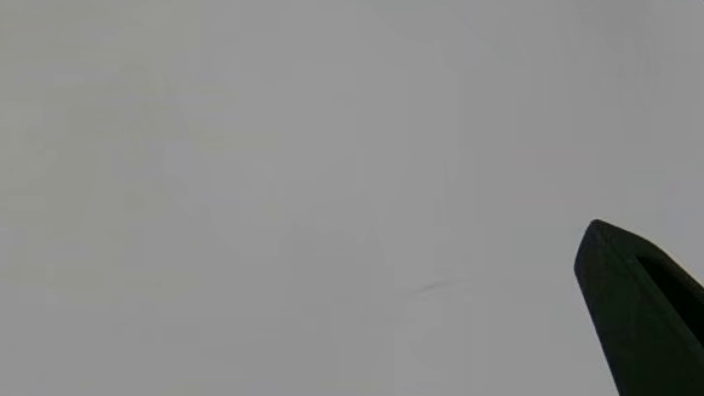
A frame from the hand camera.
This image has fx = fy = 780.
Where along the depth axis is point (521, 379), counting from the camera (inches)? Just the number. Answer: 9.2
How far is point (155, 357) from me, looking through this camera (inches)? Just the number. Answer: 8.6
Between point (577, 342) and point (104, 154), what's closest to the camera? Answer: point (577, 342)
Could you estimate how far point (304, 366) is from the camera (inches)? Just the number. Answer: 8.9
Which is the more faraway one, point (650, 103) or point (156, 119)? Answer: point (650, 103)
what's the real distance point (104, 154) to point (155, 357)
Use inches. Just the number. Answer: 4.7
